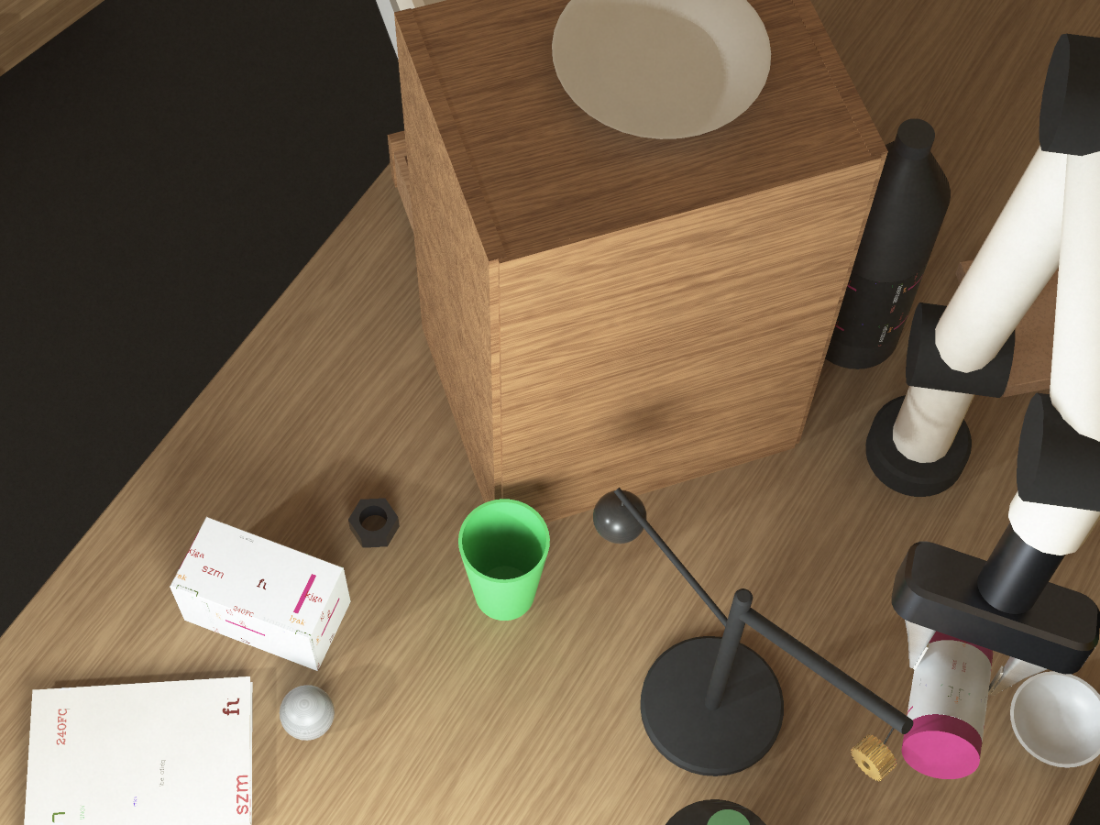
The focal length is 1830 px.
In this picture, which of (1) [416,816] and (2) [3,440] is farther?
(2) [3,440]

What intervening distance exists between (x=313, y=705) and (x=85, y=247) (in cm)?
119.1

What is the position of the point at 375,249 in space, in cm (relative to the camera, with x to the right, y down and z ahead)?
(-17.0, -15.8, 178.0)

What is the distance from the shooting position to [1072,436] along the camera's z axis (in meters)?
1.136

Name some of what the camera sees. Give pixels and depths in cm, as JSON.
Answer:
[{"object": "nut", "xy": [370, 510], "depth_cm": 163.7}, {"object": "bottle", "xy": [948, 708], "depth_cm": 129.8}]

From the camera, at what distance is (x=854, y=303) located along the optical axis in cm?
163.0

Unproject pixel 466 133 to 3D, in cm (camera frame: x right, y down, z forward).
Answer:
(-5.9, -19.6, 128.8)

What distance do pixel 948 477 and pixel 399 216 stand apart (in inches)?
23.06

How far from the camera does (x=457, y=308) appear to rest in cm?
145.6

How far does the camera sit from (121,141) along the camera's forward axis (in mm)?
2601

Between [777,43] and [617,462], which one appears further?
[617,462]

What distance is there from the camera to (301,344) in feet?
5.673

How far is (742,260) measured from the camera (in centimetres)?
134.6

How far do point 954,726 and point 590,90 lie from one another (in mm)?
516

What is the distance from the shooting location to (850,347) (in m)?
1.694

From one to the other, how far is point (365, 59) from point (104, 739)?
1396mm

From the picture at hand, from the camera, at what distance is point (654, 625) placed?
1603mm
